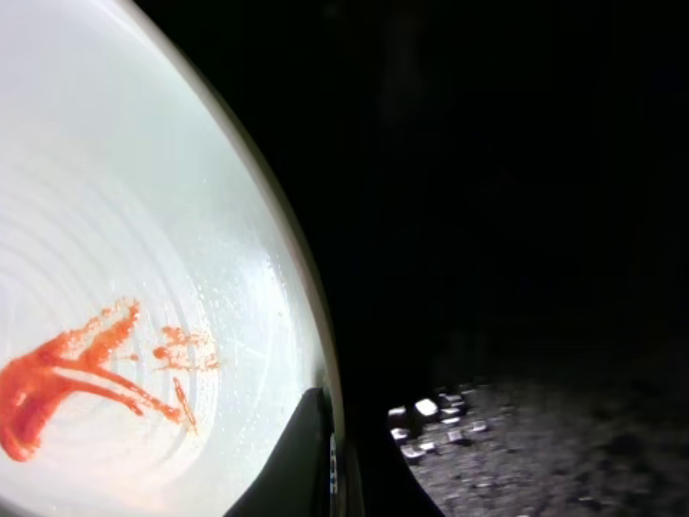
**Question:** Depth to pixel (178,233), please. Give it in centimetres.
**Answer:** 9.4 cm

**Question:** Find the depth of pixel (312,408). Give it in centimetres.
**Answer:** 8.3 cm

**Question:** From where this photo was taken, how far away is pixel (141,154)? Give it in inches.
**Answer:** 3.6 in

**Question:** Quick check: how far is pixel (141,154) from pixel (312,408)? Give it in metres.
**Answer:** 0.059 m

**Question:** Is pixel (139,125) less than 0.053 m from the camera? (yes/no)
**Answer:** No

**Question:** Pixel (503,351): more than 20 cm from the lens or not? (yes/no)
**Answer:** No

